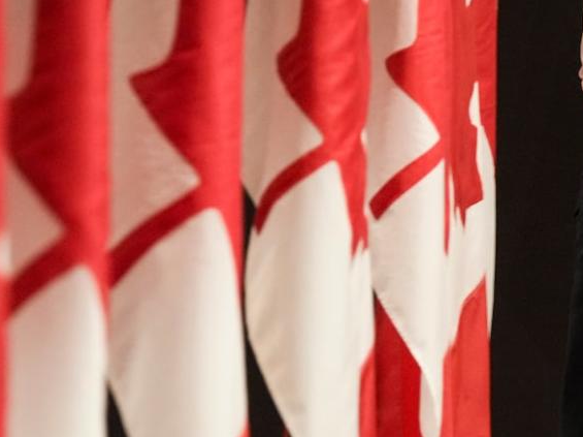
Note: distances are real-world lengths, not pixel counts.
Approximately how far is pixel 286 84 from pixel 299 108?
0.11 ft

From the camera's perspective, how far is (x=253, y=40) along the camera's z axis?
423 centimetres

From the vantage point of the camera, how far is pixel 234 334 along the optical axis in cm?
339

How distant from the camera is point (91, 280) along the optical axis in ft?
9.08

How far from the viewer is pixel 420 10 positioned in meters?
5.03

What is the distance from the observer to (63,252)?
2.77 metres

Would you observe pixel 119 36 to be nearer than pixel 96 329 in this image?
No

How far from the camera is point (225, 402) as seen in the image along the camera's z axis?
3375 millimetres

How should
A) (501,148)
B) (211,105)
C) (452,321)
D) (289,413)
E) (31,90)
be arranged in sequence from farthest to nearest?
(501,148) > (452,321) > (289,413) > (211,105) > (31,90)

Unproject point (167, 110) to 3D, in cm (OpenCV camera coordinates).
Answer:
(-11, -10, 334)

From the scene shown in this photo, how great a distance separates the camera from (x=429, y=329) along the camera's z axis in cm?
507

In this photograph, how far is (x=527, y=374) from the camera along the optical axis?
10114 millimetres

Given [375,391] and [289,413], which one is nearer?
[289,413]

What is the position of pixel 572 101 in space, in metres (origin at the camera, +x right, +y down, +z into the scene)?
(0.76, -0.31, 9.97)

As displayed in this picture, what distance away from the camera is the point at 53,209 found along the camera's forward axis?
9.16 ft

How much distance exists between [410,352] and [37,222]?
2.33 m

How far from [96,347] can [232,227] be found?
0.62 metres

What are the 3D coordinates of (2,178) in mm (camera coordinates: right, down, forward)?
(-180, -25, 2306)

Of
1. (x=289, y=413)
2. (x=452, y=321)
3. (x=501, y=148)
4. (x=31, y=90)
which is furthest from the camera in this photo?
(x=501, y=148)

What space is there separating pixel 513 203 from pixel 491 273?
9.15 feet

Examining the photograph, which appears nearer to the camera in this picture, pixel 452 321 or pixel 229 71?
pixel 229 71

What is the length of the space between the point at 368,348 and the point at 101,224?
1.63m

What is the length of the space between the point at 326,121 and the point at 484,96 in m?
3.11
